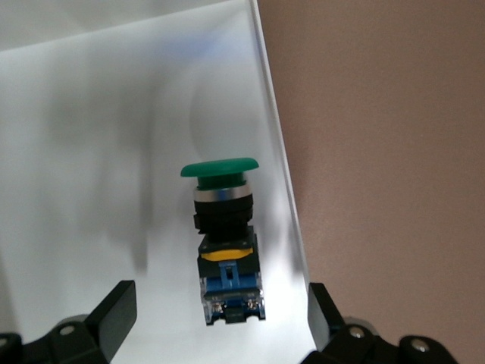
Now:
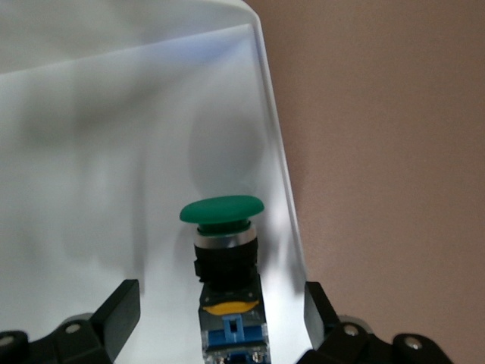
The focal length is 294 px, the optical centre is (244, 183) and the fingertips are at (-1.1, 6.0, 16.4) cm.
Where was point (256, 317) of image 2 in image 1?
[250, 265]
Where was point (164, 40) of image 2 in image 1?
[167, 13]
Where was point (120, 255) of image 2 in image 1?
[128, 230]
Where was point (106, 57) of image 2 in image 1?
[116, 30]
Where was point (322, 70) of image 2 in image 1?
[321, 48]
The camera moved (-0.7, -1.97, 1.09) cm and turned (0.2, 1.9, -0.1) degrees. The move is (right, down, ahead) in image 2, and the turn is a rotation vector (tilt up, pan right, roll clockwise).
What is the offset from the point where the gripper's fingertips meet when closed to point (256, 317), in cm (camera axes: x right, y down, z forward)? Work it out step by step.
In image 1: (250, 265)
Lens distortion: small
With the camera's turn undone = (250, 265) rotated by (-0.2, -1.9, 0.1) degrees = (240, 266)
Shift in y = 266 − 317 = -51 px
Pixels from centre = 266 − 183 = 83 px
Depth = (focal length × move down − pixels from centre × move ahead) ÷ shift = (294 × (-1.97) − 83 × 1.09) ÷ (-51) = (-579.18 − 90.47) ÷ (-51) = -669.65 ÷ (-51) = 13.1 cm
Right of the camera = (x − centre x) × depth ÷ focal length = (256 − 244) × 13.1 ÷ 294 = 0.5 cm
Down from the camera = (y − centre y) × depth ÷ focal length = (317 − 183) × 13.1 ÷ 294 = 6.0 cm
Offset = (right, down, depth) − fingertips = (0.5, 6.0, 13.1) − (-1.1, 6.0, 16.4) = (1.6, 0.0, -3.3) cm
Between the fingers? maybe
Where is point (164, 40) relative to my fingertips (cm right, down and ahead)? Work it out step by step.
In image 1: (167, 13)
Lens distortion: small
With the camera's turn undone = (167, 13) rotated by (-0.2, -1.9, 0.1) degrees = (157, 13)
Shift in y = 13 − 40 = -27 px
Pixels from centre = 13 − 183 = -170 px
Depth = (focal length × move down − pixels from centre × move ahead) ÷ shift = (294 × (-1.97) − (-170) × 1.09) ÷ (-27) = (-579.18 − (-185.3)) ÷ (-27) = -393.88 ÷ (-27) = 14.6 cm
Right of the camera = (x − centre x) × depth ÷ focal length = (164 − 244) × 14.6 ÷ 294 = -4.0 cm
Down from the camera = (y − centre y) × depth ÷ focal length = (40 − 183) × 14.6 ÷ 294 = -7.1 cm
Offset = (right, down, depth) − fingertips = (-4.0, -7.1, 14.6) − (-1.1, 6.0, 16.4) = (-2.9, -13.1, -1.8) cm
Between the fingers? no
